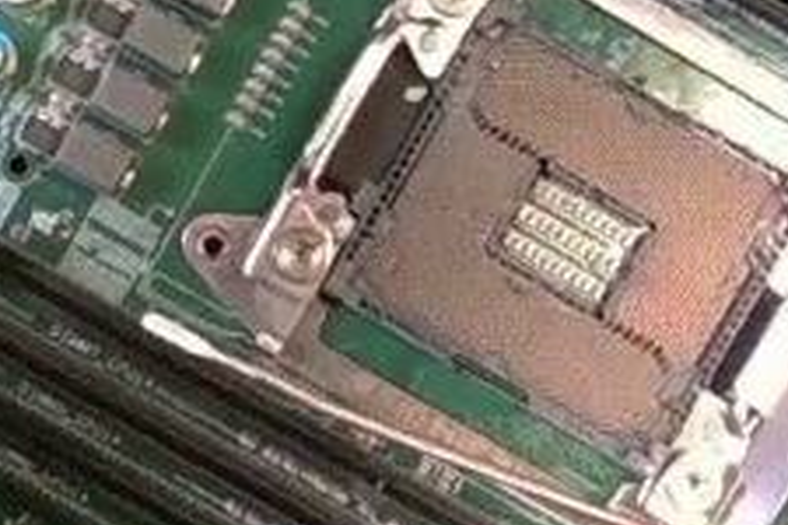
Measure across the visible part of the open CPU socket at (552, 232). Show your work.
Physical size ≈ 6.3 cm
Edge pixels: (485, 373), (663, 4)
Apparent size = √((663 - 485)² + (373 - 4)²) = 410 px
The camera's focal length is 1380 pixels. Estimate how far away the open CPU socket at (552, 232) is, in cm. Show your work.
Distance from the camera = focal length × physical size / apparent size = 1380 × 6.3 / 410 = 21.2 cm
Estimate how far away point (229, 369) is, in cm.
21.0
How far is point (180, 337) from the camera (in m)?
0.185
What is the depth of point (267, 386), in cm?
21.0
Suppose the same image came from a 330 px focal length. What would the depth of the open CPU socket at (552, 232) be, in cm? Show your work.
Distance from the camera = focal length × physical size / apparent size = 330 × 6.3 / 410 = 5.1 cm
